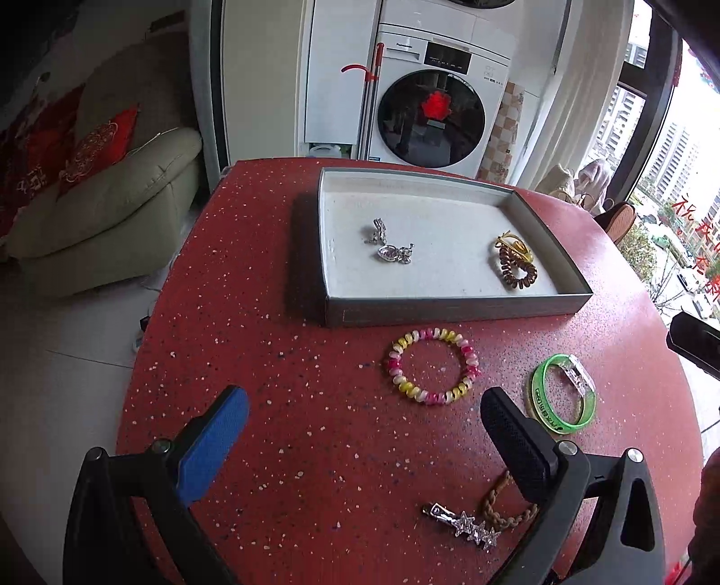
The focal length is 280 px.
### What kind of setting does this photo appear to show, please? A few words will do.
A home interior

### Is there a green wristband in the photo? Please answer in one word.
Yes

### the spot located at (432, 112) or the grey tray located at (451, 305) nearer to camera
That would be the grey tray.

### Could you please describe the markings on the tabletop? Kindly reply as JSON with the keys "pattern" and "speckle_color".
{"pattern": "speckled", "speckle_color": "white"}

